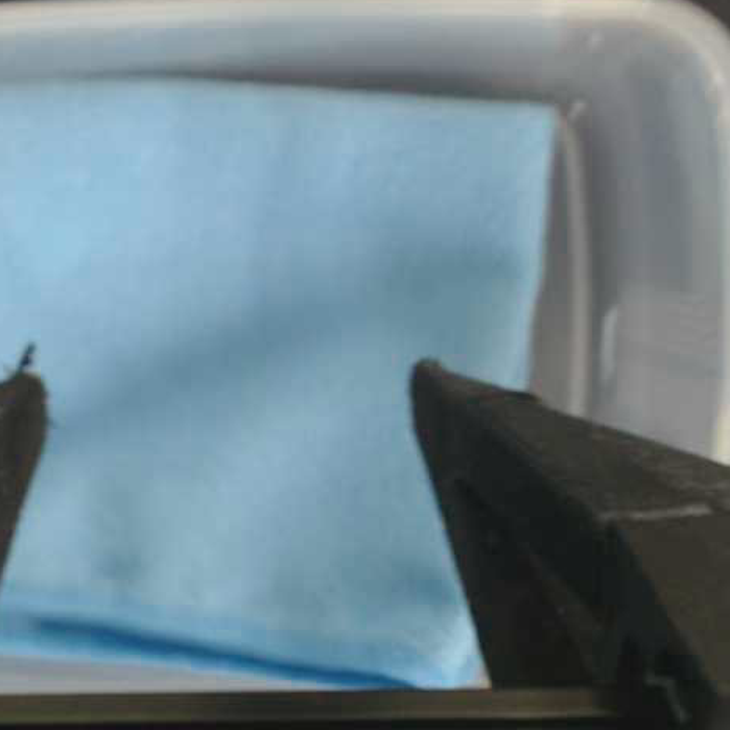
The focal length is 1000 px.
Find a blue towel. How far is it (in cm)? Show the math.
Pixel: (229, 263)
Edges: (205, 665), (249, 84)
Span in the image = √((249 − 205)² + (665 − 84)²) = 583 px
Actual span ≈ 13.3 cm
Depth = focal length × actual span ÷ span in the image = 1000 × 13.3 ÷ 583 = 22.8 cm
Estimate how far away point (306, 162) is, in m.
0.224
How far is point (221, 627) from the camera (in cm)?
22.7
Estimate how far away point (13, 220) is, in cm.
23.0
